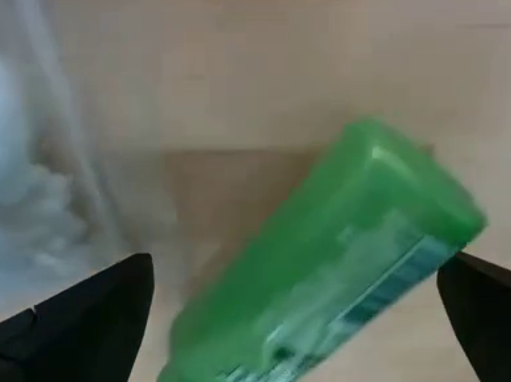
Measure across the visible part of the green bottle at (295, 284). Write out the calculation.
Physical span: about 3.0 cm
Edge pixels: (249, 243), (351, 335)
Span in pixels = sqrt((351 - 249)^2 + (335 - 243)^2) = 137 px
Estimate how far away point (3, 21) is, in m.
0.08
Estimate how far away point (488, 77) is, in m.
0.09
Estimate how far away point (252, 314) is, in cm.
9.1
